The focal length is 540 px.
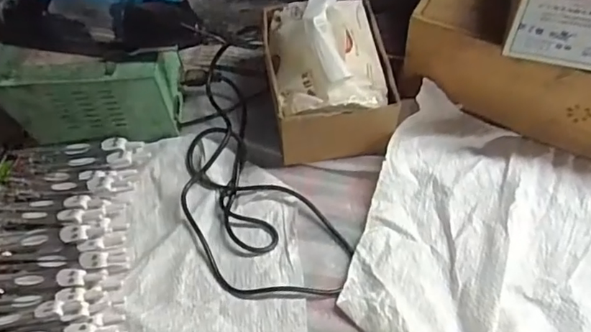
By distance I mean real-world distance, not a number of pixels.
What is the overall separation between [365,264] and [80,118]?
12.15 inches

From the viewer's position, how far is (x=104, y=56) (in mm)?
504

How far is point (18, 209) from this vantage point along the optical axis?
52.5cm

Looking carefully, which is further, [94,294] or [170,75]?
[170,75]

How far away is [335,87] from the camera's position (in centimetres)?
48.9

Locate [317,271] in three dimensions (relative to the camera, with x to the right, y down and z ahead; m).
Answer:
(0.020, 0.094, 0.476)

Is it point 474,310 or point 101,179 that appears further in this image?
point 101,179

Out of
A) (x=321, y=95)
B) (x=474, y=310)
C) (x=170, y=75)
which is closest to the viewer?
(x=474, y=310)

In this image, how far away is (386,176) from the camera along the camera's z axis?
0.502 meters

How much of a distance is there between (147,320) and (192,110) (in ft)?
0.751

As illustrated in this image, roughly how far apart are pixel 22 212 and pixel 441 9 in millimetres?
435

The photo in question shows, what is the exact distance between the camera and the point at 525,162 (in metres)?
0.500

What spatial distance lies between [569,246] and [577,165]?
90 millimetres

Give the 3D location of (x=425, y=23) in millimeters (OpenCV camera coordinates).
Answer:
(118, -129, 500)

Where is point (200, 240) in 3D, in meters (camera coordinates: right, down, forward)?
(-0.086, 0.069, 0.496)

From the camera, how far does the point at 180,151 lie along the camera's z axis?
0.547 m

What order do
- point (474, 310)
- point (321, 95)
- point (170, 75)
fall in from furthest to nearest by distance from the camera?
point (170, 75)
point (321, 95)
point (474, 310)

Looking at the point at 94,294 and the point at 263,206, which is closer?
the point at 94,294

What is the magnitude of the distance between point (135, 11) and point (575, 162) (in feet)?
1.406

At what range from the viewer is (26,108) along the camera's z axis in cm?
52.8

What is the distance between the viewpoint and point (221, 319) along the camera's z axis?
1.499 ft

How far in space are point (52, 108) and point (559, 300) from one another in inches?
19.24

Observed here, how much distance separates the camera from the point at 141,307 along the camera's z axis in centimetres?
46.6
